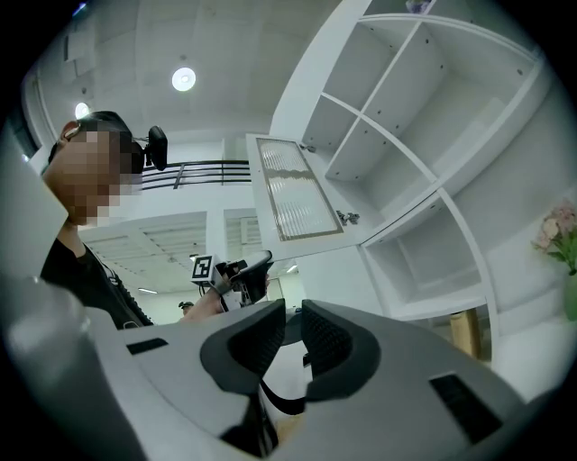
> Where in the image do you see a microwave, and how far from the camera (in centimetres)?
Not in frame.
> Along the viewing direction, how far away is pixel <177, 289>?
About 428 cm.
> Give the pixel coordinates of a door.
<293, 189>
